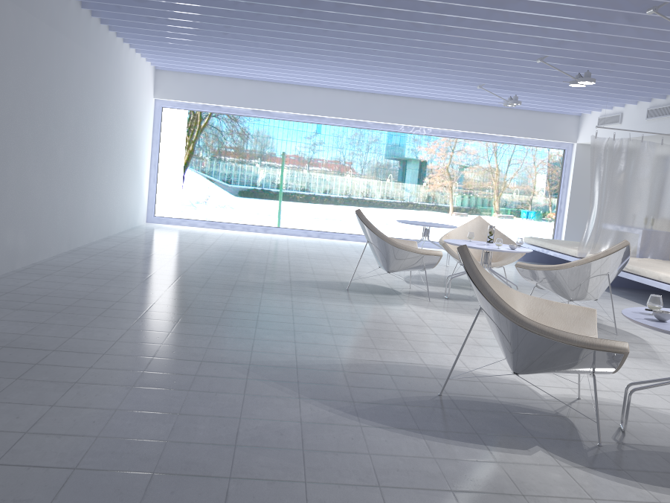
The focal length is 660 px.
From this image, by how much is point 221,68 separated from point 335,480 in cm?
845

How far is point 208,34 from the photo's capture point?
24.1ft

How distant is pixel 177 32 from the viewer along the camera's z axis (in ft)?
24.0

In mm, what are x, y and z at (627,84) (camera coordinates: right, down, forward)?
(3458, -1976, 7782)

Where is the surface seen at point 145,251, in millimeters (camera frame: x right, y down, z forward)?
(-2114, 4, 7347)

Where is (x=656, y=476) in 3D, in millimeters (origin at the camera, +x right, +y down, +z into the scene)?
(1237, 864, 2550)

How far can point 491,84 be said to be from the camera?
872 centimetres

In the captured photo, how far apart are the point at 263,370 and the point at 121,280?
8.30ft

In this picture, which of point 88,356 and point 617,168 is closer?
point 88,356

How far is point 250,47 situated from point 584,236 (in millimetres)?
4766

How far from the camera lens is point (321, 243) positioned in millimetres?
10177

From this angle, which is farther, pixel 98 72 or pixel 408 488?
pixel 98 72

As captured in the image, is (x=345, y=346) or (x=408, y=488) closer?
(x=408, y=488)

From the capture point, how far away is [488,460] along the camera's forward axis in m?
2.54

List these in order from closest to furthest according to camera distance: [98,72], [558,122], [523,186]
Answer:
1. [98,72]
2. [558,122]
3. [523,186]

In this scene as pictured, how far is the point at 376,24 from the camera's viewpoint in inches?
240

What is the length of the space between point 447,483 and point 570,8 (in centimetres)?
422

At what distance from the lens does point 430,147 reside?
12657 millimetres

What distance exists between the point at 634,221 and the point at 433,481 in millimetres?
7088

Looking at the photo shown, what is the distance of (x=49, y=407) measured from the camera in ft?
8.64

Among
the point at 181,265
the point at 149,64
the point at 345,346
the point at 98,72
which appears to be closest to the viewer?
the point at 345,346

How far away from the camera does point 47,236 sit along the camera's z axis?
20.4ft

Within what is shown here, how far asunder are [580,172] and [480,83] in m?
3.14
